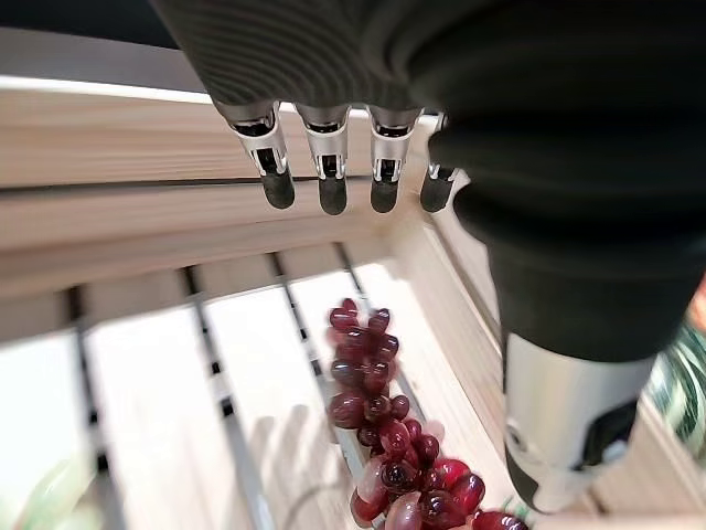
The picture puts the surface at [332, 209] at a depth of 7 in.
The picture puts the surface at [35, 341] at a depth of 8 in.
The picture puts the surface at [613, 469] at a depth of 10 in.
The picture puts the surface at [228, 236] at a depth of 11 in.
